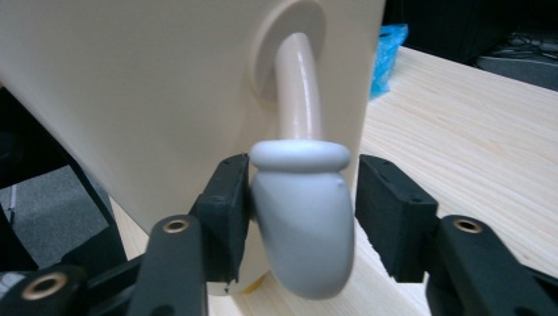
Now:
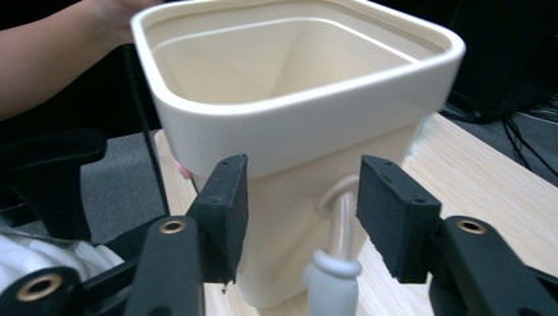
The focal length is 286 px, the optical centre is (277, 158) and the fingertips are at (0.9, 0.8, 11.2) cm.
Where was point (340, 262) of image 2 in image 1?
[307, 144]
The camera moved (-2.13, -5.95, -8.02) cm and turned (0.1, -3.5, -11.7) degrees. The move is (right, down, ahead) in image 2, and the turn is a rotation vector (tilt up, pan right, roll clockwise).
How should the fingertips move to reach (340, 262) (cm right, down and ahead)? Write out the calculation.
Match in image 1: (307, 144)
Lens distortion: small
With the camera's turn undone = (307, 144) rotated by (-0.1, 3.5, 11.7) degrees = (327, 153)
Shift in y = 153 - 262 = -109 px
Pixels from centre = 153 - 158 = -5 px
Depth = (focal length · move down - pixels from centre · move ahead) / shift = (286 · (-5.95) - (-5) · (-8.02)) / (-109) = (-1701.7 - 40.1) / (-109) = -1741.8 / (-109) = 16.0 cm
Right of the camera = (x - centre x) · depth / focal length = (340 - 277) · 16.0 / 286 = 3.5 cm
Down from the camera = (y - centre y) · depth / focal length = (262 - 158) · 16.0 / 286 = 5.8 cm
Offset = (right, down, depth) - fingertips = (3.5, 5.8, 16.0) - (0.9, 0.8, 11.2) = (2.6, 5.0, 4.8) cm
Would closing now pinch that exact spot? no
